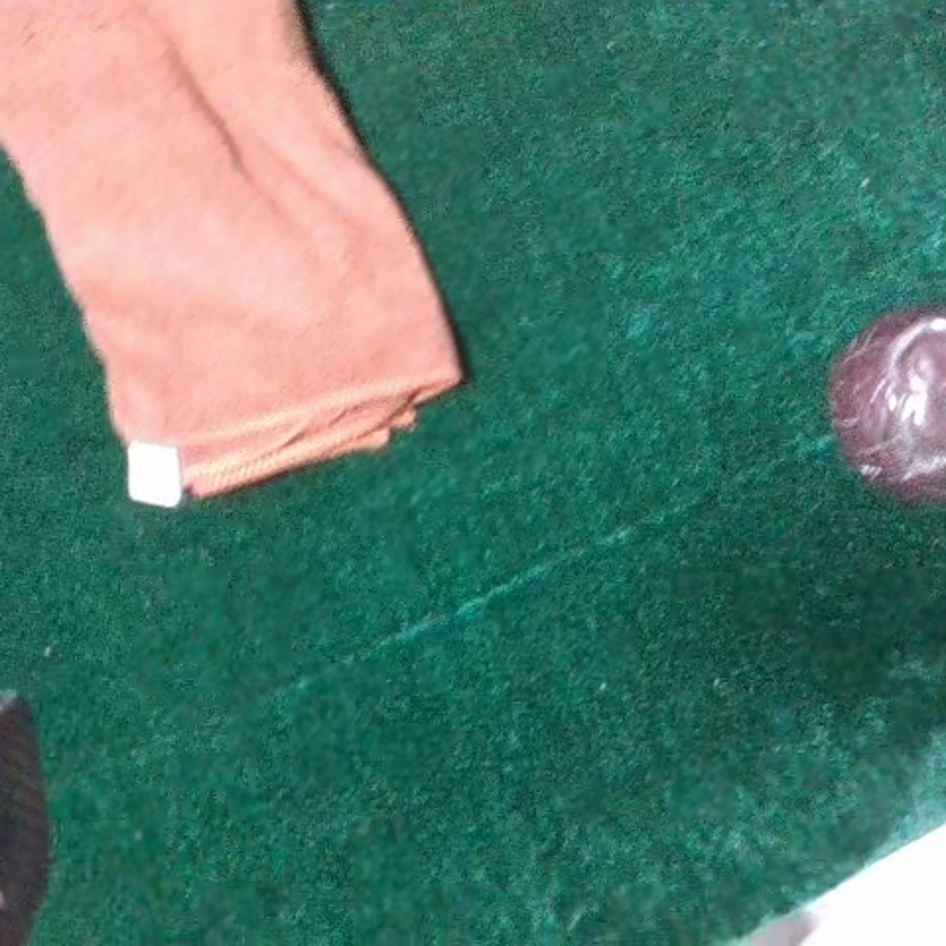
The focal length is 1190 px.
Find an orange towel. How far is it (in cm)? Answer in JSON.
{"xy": [207, 259], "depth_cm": 36.9}
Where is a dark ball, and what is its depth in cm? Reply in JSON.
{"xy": [935, 401], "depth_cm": 35.8}
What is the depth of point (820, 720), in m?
0.390
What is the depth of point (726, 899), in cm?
38.7
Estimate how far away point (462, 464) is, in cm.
38.7
